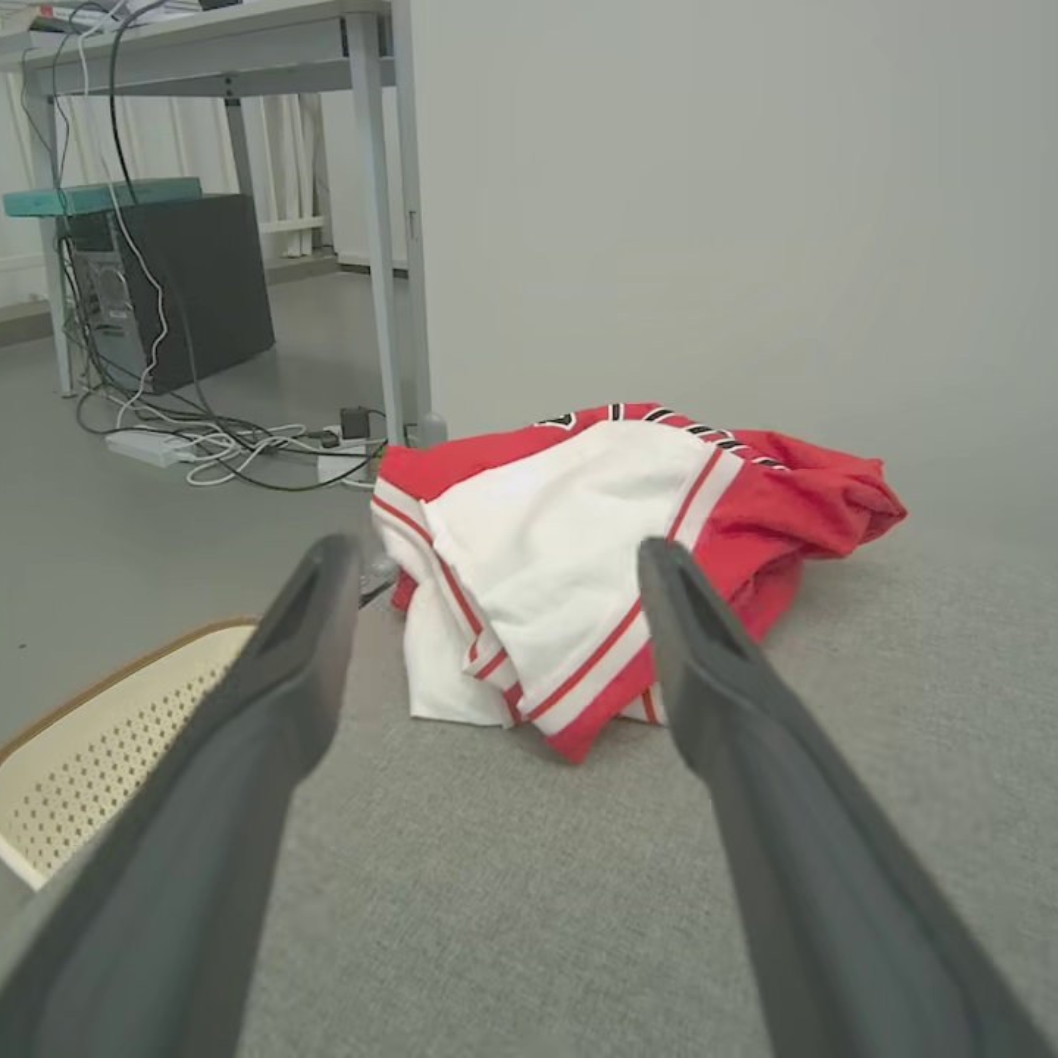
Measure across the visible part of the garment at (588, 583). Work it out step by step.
True span ≈ 24.7 cm
Opposite edges: (407, 620), (899, 521)
Apparent span = √((899 − 407)² + (620 − 521)²) = 502 px
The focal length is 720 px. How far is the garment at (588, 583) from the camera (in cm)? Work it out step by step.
Depth = focal length × true span / apparent span = 720 × 24.7 / 502 = 35.4 cm
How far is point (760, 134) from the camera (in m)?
0.666
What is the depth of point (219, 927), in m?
0.061
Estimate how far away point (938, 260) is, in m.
0.635
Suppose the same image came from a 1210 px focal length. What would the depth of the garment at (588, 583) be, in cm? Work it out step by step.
Depth = focal length × true span / apparent span = 1210 × 24.7 / 502 = 59.5 cm
